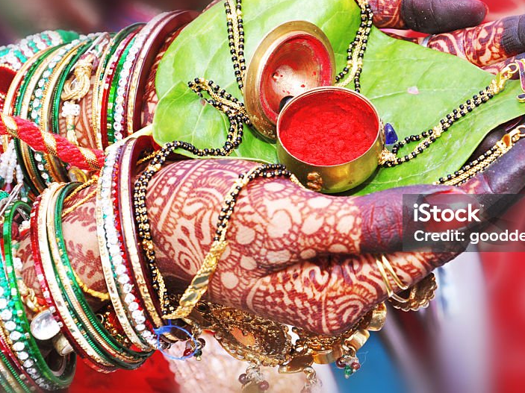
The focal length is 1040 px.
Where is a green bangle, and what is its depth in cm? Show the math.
Position in the image: (22, 317)
Edge pixels: (4, 209), (48, 388)
Size in the image = √((48 - 4)² + (388 - 209)²) = 184 px
Physical size ≈ 6.5 cm
Depth = focal length · physical size / size in the image = 1040 · 6.5 / 184 = 36.7 cm
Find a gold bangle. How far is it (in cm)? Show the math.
Position in the image: (133, 232)
Edge pixels: (125, 143), (156, 327)
Size in the image = √((156 - 125)² + (327 - 143)²) = 187 px
Physical size ≈ 6.3 cm
Depth = focal length · physical size / size in the image = 1040 · 6.3 / 187 = 35.0 cm
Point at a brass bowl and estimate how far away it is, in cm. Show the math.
Position in the image: (286, 71)
Edge pixels: (251, 121), (318, 28)
Size in the image = √((318 - 251)² + (121 - 28)²) = 115 px
Physical size ≈ 4.2 cm
Depth = focal length · physical size / size in the image = 1040 · 4.2 / 115 = 38.0 cm
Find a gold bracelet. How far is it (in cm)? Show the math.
Position in the image: (58, 287)
Edge pixels: (41, 194), (96, 368)
Size in the image = √((96 - 41)² + (368 - 194)²) = 182 px
Physical size ≈ 6.3 cm
Depth = focal length · physical size / size in the image = 1040 · 6.3 / 182 = 36.0 cm
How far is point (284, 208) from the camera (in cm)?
33.4
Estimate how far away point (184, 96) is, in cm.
38.7
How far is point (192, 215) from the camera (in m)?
0.343
